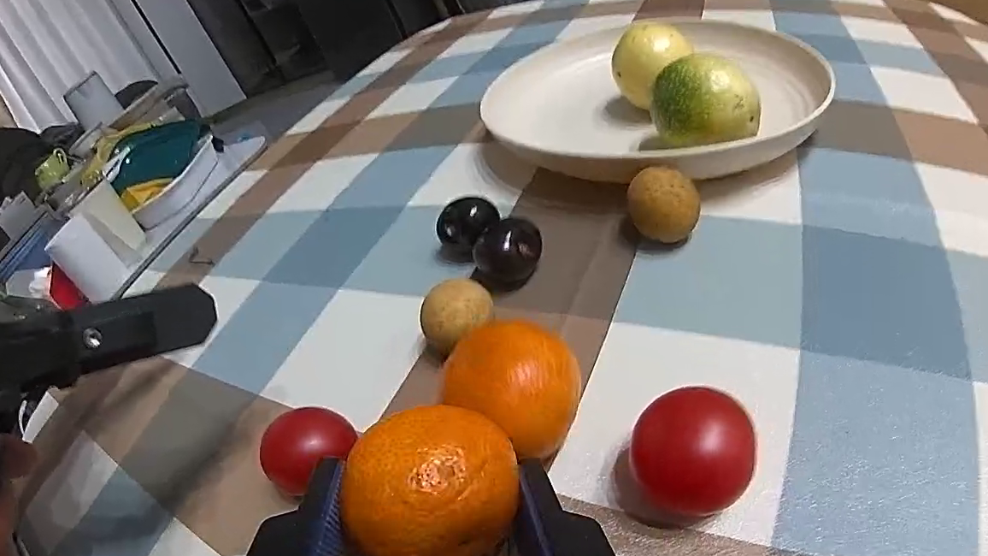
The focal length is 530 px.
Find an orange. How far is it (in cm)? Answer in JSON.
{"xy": [429, 480], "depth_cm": 10.1}
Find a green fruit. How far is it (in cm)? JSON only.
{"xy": [704, 97], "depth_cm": 16.7}
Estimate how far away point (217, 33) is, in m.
2.500
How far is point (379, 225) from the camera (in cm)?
27.5
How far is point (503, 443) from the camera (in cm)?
11.2
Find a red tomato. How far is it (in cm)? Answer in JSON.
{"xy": [691, 449], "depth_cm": 10.5}
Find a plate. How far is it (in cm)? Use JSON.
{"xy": [557, 106], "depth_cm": 28.6}
